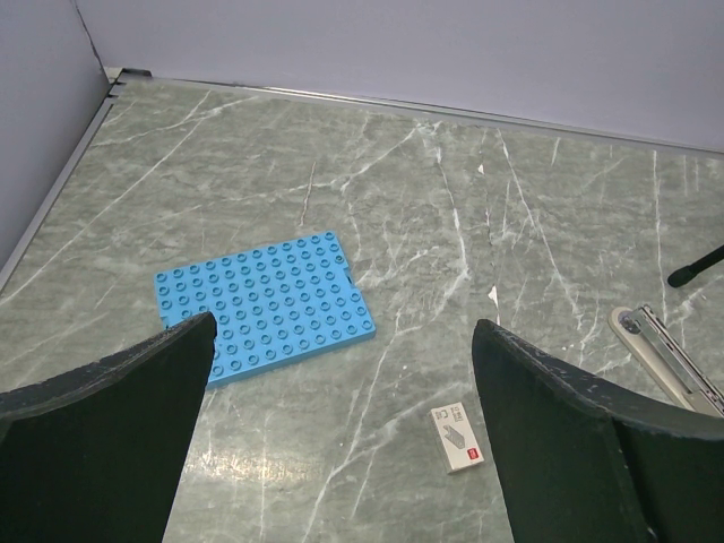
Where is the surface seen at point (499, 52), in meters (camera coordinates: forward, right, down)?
(0.596, 0.188, -0.301)

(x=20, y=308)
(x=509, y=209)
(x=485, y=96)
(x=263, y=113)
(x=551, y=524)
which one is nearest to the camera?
(x=551, y=524)

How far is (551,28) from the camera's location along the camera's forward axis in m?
0.564

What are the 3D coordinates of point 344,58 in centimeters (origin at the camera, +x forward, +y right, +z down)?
(61.8, -2.3, -30.3)

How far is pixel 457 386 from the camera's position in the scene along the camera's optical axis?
1.413 feet

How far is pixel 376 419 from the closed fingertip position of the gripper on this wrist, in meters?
0.282

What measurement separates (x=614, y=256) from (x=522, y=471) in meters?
0.521

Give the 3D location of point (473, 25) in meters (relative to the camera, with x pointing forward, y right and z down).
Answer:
(0.569, 0.146, -0.322)

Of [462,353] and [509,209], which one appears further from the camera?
[509,209]

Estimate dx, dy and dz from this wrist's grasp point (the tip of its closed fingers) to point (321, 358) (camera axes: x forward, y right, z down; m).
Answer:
(0.283, -0.032, 0.064)

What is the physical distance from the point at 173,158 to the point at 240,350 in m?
0.286

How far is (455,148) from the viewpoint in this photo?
2.012ft

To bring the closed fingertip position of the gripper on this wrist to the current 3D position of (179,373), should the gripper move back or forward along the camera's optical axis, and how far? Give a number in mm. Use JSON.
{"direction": "back", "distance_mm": 29}

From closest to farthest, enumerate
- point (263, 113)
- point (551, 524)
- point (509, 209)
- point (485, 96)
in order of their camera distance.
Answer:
1. point (551, 524)
2. point (509, 209)
3. point (263, 113)
4. point (485, 96)

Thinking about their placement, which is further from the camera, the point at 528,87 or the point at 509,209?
the point at 528,87

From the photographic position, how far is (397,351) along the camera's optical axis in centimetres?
44.4

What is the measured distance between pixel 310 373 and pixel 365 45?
1.467 ft

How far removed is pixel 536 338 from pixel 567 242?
14.8 cm

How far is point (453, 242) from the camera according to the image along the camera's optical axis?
1.723 feet

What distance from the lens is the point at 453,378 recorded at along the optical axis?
434mm

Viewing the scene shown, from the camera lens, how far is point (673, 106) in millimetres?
638

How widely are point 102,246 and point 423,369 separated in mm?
365

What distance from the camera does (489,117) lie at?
66.3 centimetres

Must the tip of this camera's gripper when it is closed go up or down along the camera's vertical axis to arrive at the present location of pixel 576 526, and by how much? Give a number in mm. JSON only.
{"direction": "down", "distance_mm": 28}

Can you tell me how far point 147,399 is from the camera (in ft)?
0.338

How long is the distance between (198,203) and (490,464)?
1.367 feet

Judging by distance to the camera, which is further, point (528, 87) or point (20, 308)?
point (528, 87)
